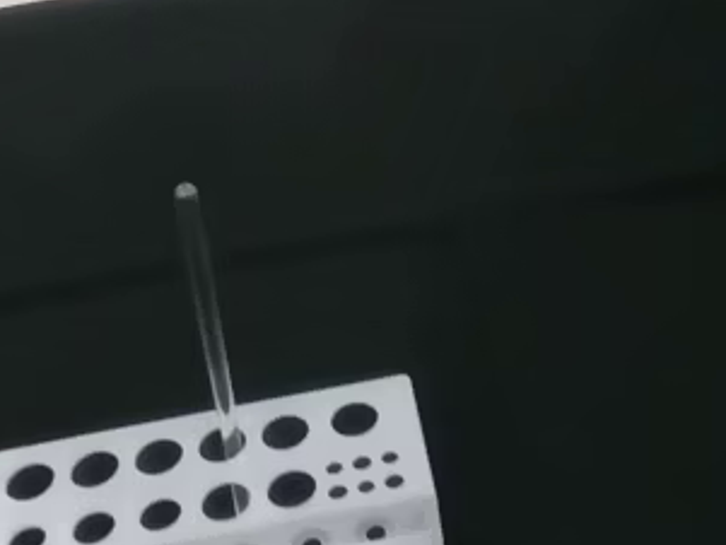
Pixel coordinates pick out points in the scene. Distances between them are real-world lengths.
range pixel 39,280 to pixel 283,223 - 15.0cm
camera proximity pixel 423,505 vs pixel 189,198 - pixel 189,198
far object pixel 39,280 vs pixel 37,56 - pixel 37,56
